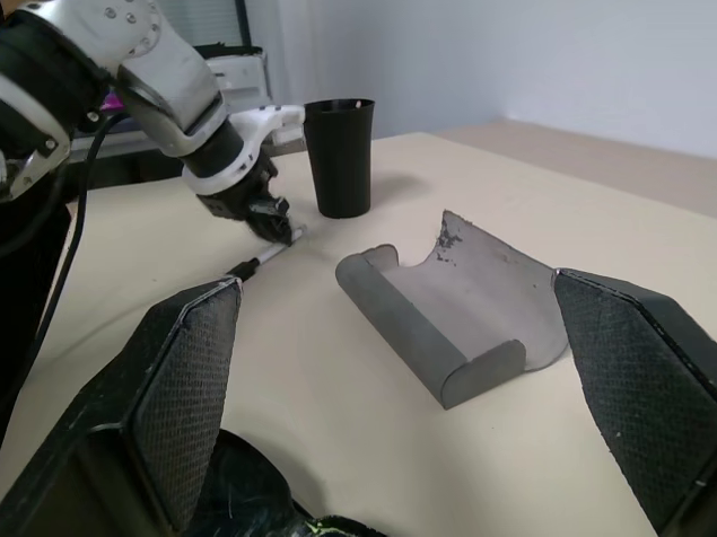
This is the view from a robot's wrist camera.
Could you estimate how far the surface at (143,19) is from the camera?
Depth: 26.4 cm.

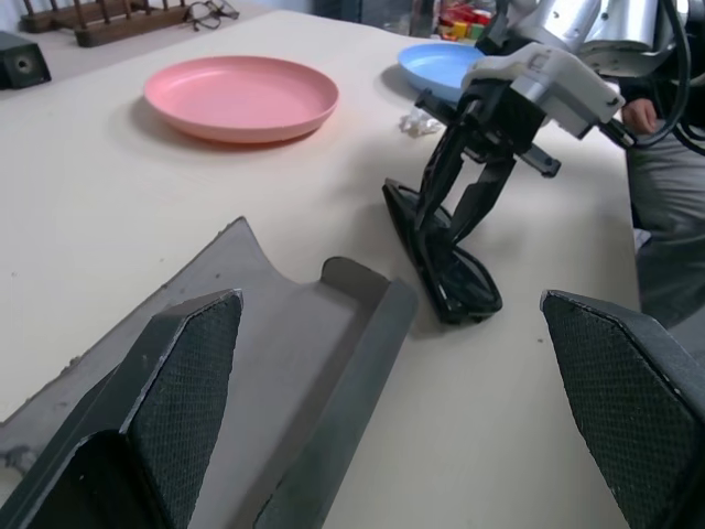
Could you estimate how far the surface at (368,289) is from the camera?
Depth: 24.2 cm.

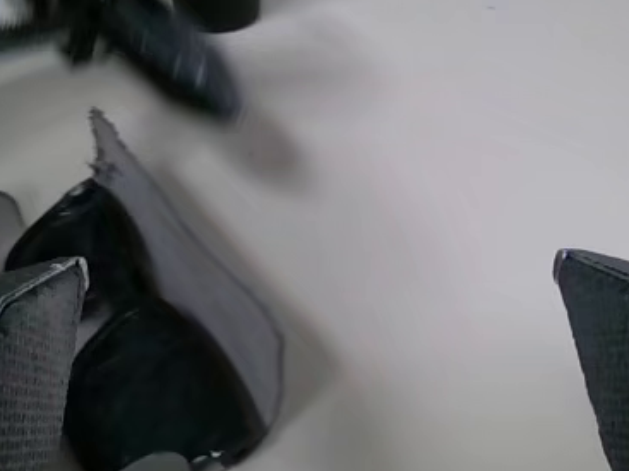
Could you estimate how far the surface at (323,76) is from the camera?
Depth: 39.1 cm.

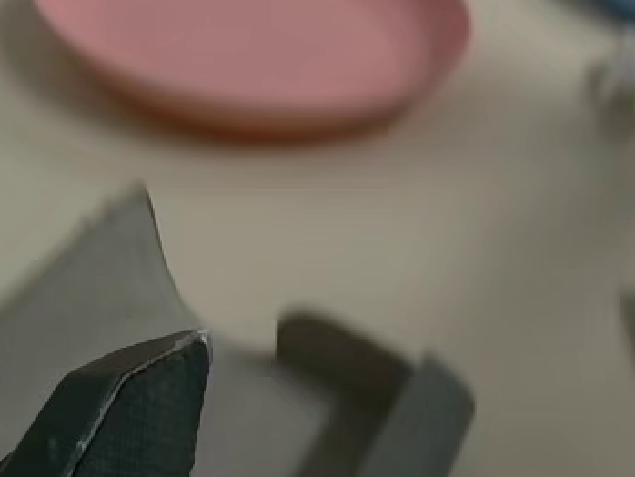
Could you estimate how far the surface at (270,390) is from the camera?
Depth: 18.9 cm.

